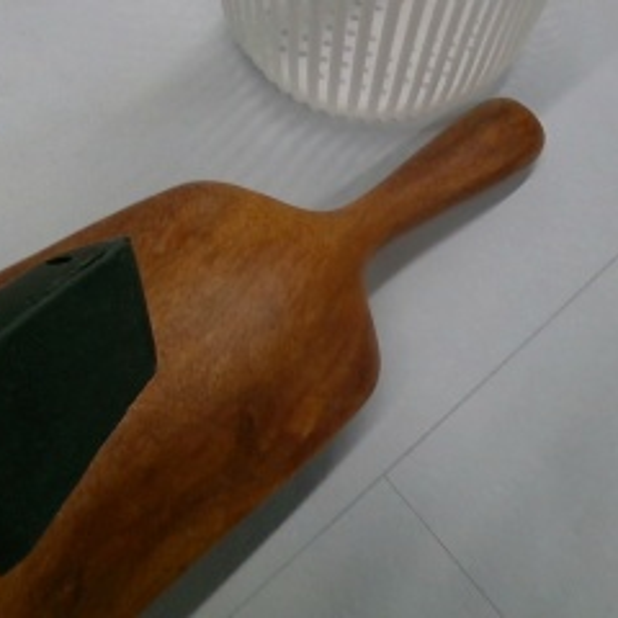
the handle at [487, 148] camera range: 19.1 cm
the handle at [487, 148] est. width: 2.2 cm
shallower of the smooth wooden paddle at [251, 263] and the white slatted basket at [372, 57]: The smooth wooden paddle
